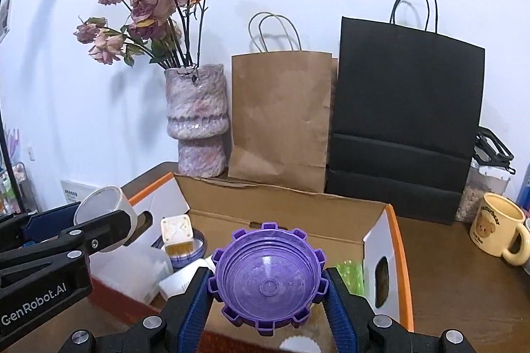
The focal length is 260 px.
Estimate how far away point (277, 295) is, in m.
0.111
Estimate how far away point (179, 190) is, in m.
0.394
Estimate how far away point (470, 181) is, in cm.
35.3
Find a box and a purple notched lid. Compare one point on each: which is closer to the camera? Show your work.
Box: at (358, 230), depth ≈ 33.6 cm
Purple notched lid: at (267, 280), depth ≈ 11.6 cm
Compare the depths: 11.6 < 33.6
Closer to the camera: purple notched lid
